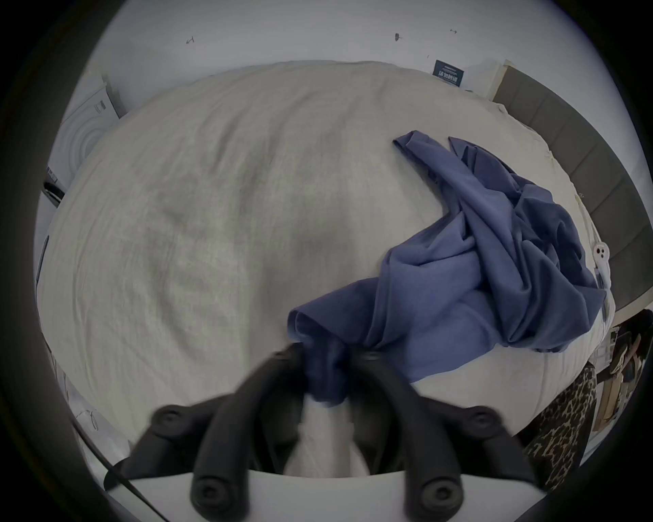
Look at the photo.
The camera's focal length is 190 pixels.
### is the surface at (299, 410) closer than 4cm to the camera
Answer yes or no.
No.

### Tell me the distance from the viewpoint to the surface at (342, 249). I need it in centimetres. Number only.
13.9

### Let me know the depth of the surface at (279, 194). I need it in centimetres. Number only.
15.6

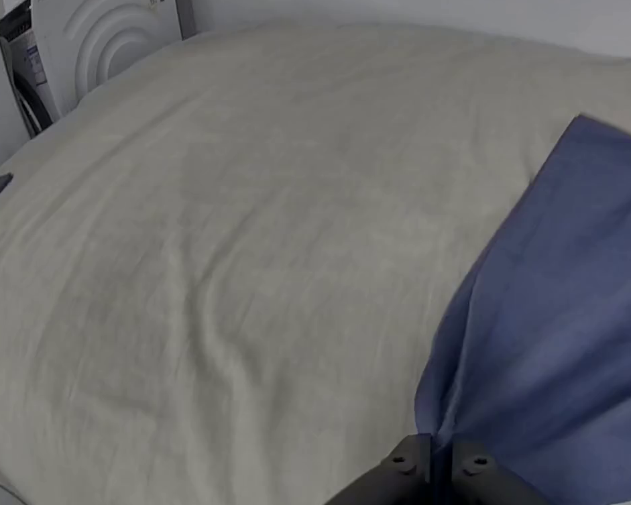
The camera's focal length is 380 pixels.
### is the surface at (385, 420) closer than 8.4cm to the camera
Answer yes or no.
No.

### Tell me the distance from the viewpoint to the surface at (595, 68). I need it in centimetres. Number only.
58.7

### Let me know the depth of the surface at (409, 296). I need it in centimetres. Number only.
24.1

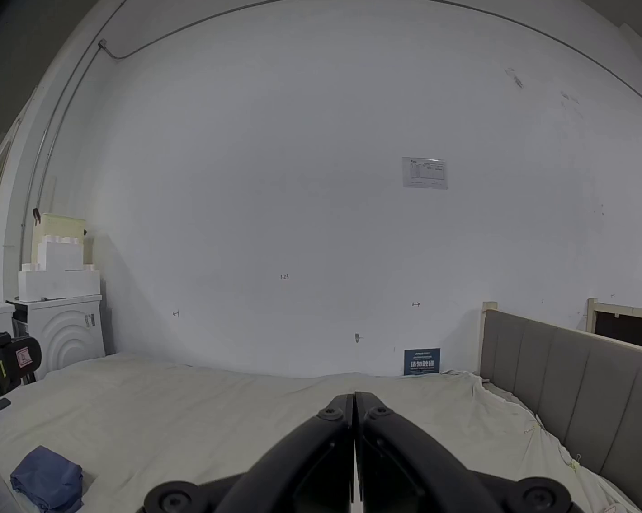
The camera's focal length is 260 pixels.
### is the surface at (520, 242) closer than 50cm to the camera
Answer yes or no.
No.

### Tell me the distance from the viewpoint to the surface at (523, 268). I need it in centimetres. Number only.
103.4

### Let me know the depth of the surface at (271, 303). I need it in centimetres. Number only.
119.4

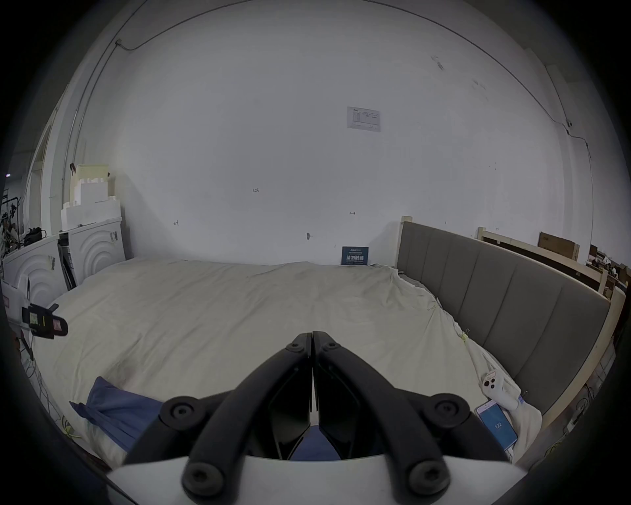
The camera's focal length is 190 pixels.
### is the surface at (222, 201) closer than 53cm to the camera
Answer yes or no.
No.

### Tell me the distance from the viewpoint to the surface at (324, 246). I need it in centimetres. Number only.
119.2

### Let me know the depth of the surface at (445, 274). I need it in centimetres. Number only.
62.7

